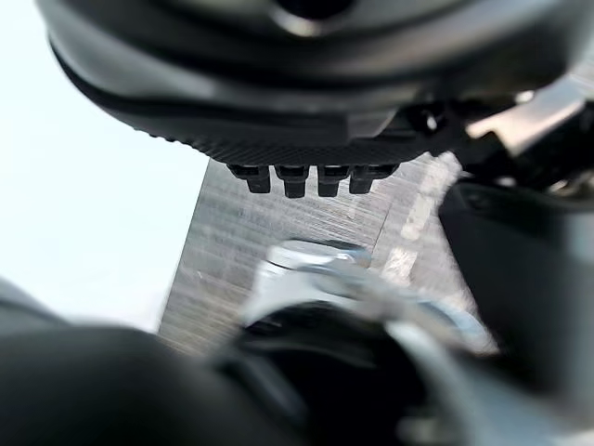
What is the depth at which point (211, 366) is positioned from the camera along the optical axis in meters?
0.06

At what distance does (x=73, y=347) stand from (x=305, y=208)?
58.8cm

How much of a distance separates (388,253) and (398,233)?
5.1 centimetres

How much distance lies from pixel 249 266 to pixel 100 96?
0.64 m

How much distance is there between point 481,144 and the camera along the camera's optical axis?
48 millimetres

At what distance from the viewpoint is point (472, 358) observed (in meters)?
0.05

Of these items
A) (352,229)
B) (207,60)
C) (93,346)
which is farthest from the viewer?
(352,229)

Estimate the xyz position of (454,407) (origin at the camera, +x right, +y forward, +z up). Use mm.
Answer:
(23, 44, -27)

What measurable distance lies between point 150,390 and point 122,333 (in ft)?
0.06

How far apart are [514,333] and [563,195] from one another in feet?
0.07

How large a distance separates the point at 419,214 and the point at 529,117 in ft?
2.06

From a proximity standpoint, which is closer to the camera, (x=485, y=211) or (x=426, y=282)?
(x=485, y=211)

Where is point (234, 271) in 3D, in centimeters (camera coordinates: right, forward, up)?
(-18.4, 67.6, -8.6)

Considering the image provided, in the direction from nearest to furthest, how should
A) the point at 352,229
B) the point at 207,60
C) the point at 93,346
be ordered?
the point at 207,60 → the point at 93,346 → the point at 352,229

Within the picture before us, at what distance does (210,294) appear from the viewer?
69.0 cm

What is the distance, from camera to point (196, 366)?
0.07 meters

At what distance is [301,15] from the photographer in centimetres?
3.3

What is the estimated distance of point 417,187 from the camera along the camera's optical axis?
62.4 cm

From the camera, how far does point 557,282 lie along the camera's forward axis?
3.8 cm

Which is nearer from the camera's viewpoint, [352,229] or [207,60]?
[207,60]

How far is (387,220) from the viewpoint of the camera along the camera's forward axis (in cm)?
63.4

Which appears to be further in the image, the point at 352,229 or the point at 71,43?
the point at 352,229

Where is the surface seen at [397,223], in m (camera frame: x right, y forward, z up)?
(0.202, 0.634, 0.030)
